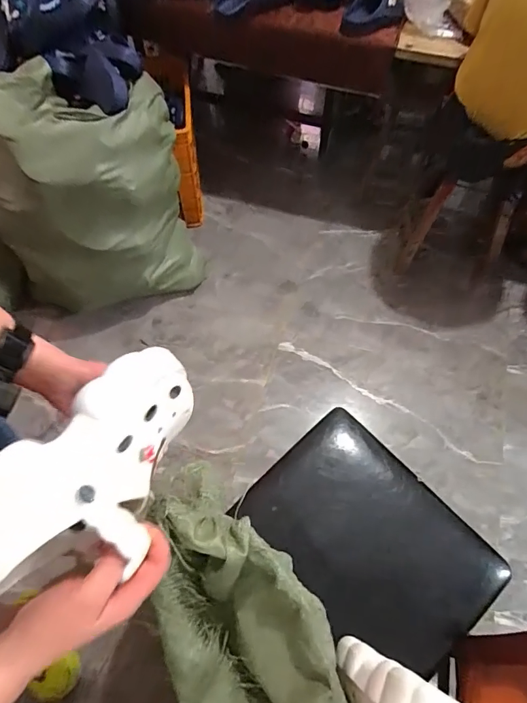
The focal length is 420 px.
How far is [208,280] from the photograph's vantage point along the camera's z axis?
176.2 cm

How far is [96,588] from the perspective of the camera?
32.0cm

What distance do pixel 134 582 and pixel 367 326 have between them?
142.8cm

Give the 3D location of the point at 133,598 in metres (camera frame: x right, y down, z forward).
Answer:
(-0.109, 0.208, 0.341)

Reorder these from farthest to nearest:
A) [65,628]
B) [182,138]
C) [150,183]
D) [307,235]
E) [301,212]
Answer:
[301,212] → [307,235] → [182,138] → [150,183] → [65,628]

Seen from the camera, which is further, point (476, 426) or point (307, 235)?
point (307, 235)

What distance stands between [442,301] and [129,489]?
1.68 m

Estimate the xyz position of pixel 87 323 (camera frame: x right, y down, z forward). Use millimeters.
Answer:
(-684, -104, 1676)

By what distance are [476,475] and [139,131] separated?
4.790 ft

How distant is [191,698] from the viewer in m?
0.59

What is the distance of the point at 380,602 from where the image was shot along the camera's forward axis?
0.76 m

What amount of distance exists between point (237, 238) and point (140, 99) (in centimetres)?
65.8

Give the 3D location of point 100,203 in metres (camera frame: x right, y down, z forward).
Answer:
(-0.460, -0.414, 1.242)

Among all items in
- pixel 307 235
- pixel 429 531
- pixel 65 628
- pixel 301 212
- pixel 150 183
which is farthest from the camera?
pixel 301 212

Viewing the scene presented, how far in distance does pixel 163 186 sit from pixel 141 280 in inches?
13.12

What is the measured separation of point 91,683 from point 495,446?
1406mm

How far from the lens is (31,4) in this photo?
147.2 centimetres

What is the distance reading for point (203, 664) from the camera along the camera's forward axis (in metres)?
0.59

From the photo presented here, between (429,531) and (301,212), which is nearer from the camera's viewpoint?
(429,531)

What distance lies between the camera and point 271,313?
165.6cm

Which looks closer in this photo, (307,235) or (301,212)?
(307,235)

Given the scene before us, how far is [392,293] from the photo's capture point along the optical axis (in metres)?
1.73

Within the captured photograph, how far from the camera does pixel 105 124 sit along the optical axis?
1.16 m
